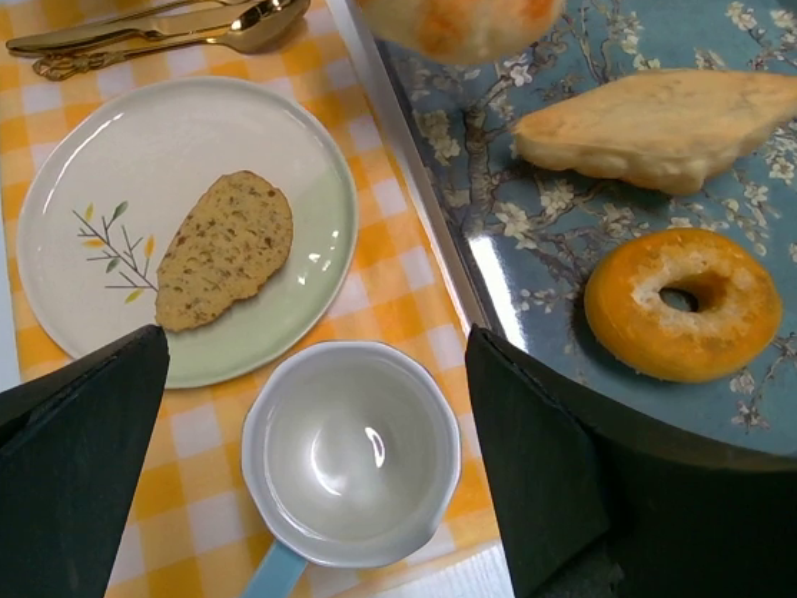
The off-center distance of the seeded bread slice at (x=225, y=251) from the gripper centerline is 6.0 cm left.
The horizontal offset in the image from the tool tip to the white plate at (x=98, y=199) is 15.0 cm left.
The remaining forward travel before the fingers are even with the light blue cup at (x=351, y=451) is 1.8 cm.
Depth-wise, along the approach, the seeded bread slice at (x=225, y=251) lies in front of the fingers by 13.2 cm.
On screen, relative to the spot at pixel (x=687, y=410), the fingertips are higher.
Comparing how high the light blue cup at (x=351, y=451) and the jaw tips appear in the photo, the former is lower.
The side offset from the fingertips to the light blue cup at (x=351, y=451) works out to 1.1 cm right.
